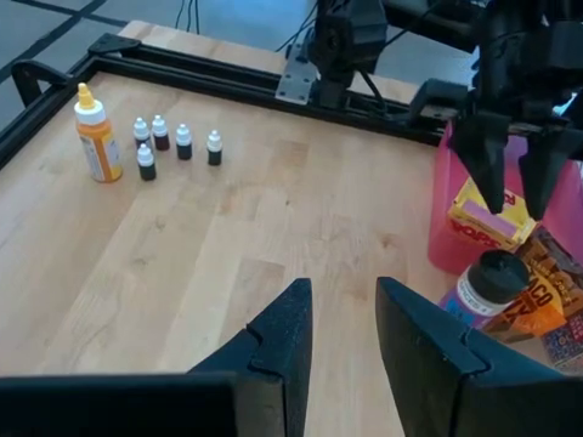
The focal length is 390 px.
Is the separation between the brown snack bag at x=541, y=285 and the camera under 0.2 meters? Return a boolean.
False
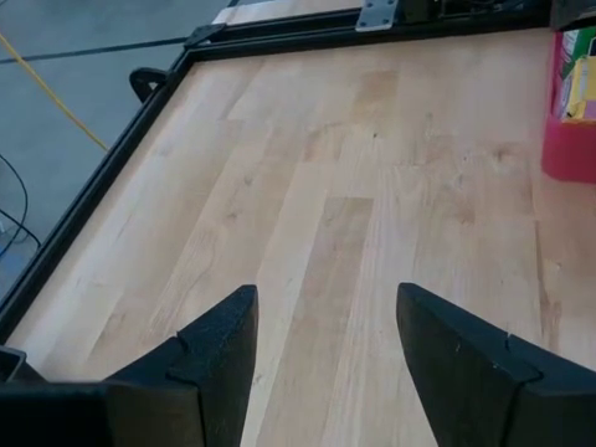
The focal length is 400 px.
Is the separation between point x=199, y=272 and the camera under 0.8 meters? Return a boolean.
True
